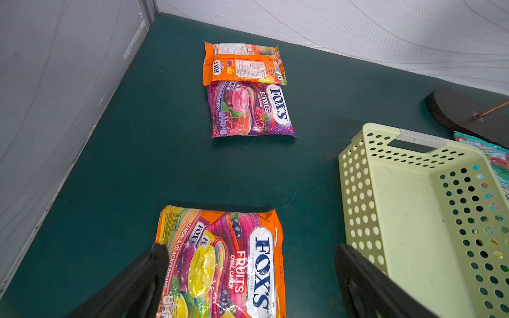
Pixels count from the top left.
Right or left: which direction should I push the basket located at (426, 216) to close its gap with the photo's centre line?

Left.

Which side of the frame, right or left, is free of the basket located at (426, 216)?

Left.

